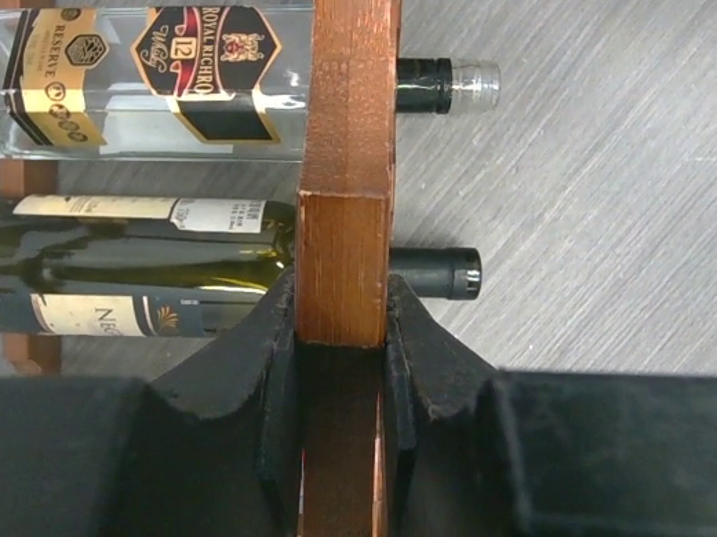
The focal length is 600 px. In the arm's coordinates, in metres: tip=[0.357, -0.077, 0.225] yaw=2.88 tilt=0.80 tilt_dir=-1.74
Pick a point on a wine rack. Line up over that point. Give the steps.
Wine rack: at (352, 13)
Where the gripper would land: (340, 281)
Offset right in the image ≈ 0.006 m
Offset up in the image ≈ 0.059 m
Image right, in the arm's axes = (cos(yaw), sin(yaw)) = (cos(2.88), sin(2.88)) = (-0.966, 0.259)
Image up, in the arm's axes = (-sin(yaw), cos(yaw)) = (-0.259, -0.966)
Move = offset right * image right + offset up * image up = 0.006 * (-0.966, 0.259) + 0.059 * (-0.259, -0.966) = (-0.021, -0.055) m
Target = tip + move = (0.357, -0.077) + (-0.021, -0.055) = (0.336, -0.132) m
Length of the move = sqrt((-0.021)^2 + (-0.055)^2) = 0.059 m
Already lined up (within 0.02 m)? 0.059 >= 0.02, so no
